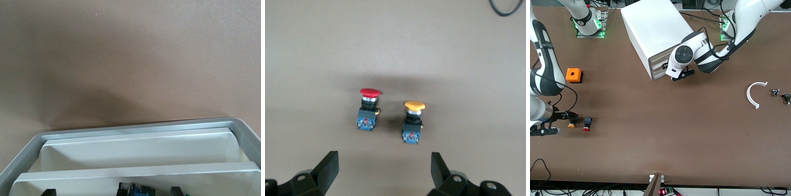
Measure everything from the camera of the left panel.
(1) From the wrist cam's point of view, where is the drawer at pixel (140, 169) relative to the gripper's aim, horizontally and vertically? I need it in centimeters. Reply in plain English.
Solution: In the wrist camera view, aligning the jaws with the drawer at pixel (140, 169) takes a move of 2.4 cm to the right and 0.7 cm up.
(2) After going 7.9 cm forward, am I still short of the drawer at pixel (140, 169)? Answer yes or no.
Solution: no
